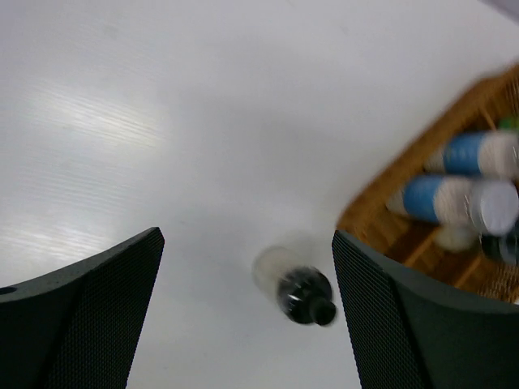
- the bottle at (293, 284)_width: 0.056 metres
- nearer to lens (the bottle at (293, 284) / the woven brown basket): the bottle
